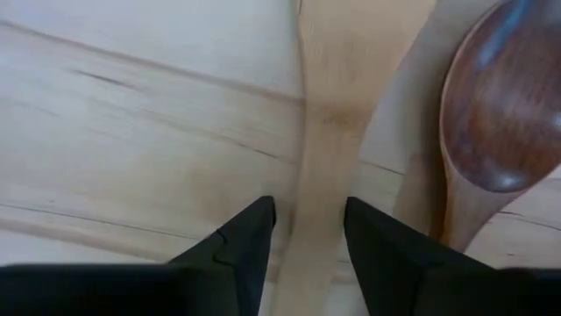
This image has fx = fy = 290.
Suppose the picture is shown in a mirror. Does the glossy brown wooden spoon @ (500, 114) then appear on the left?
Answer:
Yes
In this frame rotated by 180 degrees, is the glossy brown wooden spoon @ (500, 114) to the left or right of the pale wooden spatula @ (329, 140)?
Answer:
Left
